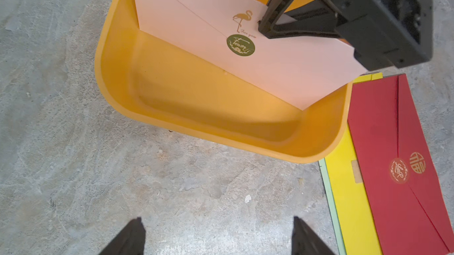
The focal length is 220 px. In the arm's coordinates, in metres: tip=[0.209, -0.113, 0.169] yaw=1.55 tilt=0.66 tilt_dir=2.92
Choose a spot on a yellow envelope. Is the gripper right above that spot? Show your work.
Yellow envelope: at (363, 247)
Spot straight below the gripper: (198, 172)
Error right in the image ≈ 0.199 m
Error up in the image ≈ -0.086 m
Image right, in the arm's axes = (cos(yaw), sin(yaw)) = (cos(1.55), sin(1.55)) = (0.021, 1.000)
Image up, in the arm's axes = (-sin(yaw), cos(yaw)) = (-1.000, 0.021)
Move = error right × image right + error up × image up = 0.199 × (0.021, 1.000) + (-0.086) × (-1.000, 0.021) = (0.090, 0.197) m
Target = tip + move = (0.209, -0.113) + (0.090, 0.197) = (0.299, 0.084) m
Length of the move = √(0.090² + 0.197²) = 0.217 m
Lined up (within 0.02 m)? 0.217 ≥ 0.02, so no
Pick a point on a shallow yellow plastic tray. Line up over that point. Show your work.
Shallow yellow plastic tray: at (171, 90)
Spot straight below the gripper: (198, 172)
Error right in the image ≈ -0.034 m
Error up in the image ≈ 0.087 m
Image right, in the arm's axes = (cos(yaw), sin(yaw)) = (cos(1.55), sin(1.55)) = (0.021, 1.000)
Image up, in the arm's axes = (-sin(yaw), cos(yaw)) = (-1.000, 0.021)
Move = error right × image right + error up × image up = -0.034 × (0.021, 1.000) + 0.087 × (-1.000, 0.021) = (-0.088, -0.032) m
Target = tip + move = (0.209, -0.113) + (-0.088, -0.032) = (0.121, -0.145) m
Length of the move = √((-0.088)² + (-0.032)²) = 0.094 m
Lined up before moving (within 0.02 m)? 0.094 ≥ 0.02, so no
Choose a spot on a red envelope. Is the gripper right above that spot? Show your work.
Red envelope: at (416, 235)
Spot straight below the gripper: (198, 172)
Error right in the image ≈ 0.272 m
Error up in the image ≈ -0.076 m
Image right, in the arm's axes = (cos(yaw), sin(yaw)) = (cos(1.55), sin(1.55)) = (0.021, 1.000)
Image up, in the arm's axes = (-sin(yaw), cos(yaw)) = (-1.000, 0.021)
Move = error right × image right + error up × image up = 0.272 × (0.021, 1.000) + (-0.076) × (-1.000, 0.021) = (0.082, 0.270) m
Target = tip + move = (0.209, -0.113) + (0.082, 0.270) = (0.291, 0.157) m
Length of the move = √(0.082² + 0.270²) = 0.282 m
Lined up (within 0.02 m)? 0.282 ≥ 0.02, so no
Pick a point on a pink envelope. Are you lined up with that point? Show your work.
Pink envelope: at (193, 12)
Spot straight below the gripper: (198, 172)
Error right in the image ≈ -0.011 m
Error up in the image ≈ 0.150 m
Image right, in the arm's axes = (cos(yaw), sin(yaw)) = (cos(1.55), sin(1.55)) = (0.021, 1.000)
Image up, in the arm's axes = (-sin(yaw), cos(yaw)) = (-1.000, 0.021)
Move = error right × image right + error up × image up = -0.011 × (0.021, 1.000) + 0.150 × (-1.000, 0.021) = (-0.150, -0.008) m
Target = tip + move = (0.209, -0.113) + (-0.150, -0.008) = (0.059, -0.121) m
Length of the move = √((-0.150)² + (-0.008)²) = 0.150 m
Lined up (within 0.02 m)? 0.150 ≥ 0.02, so no
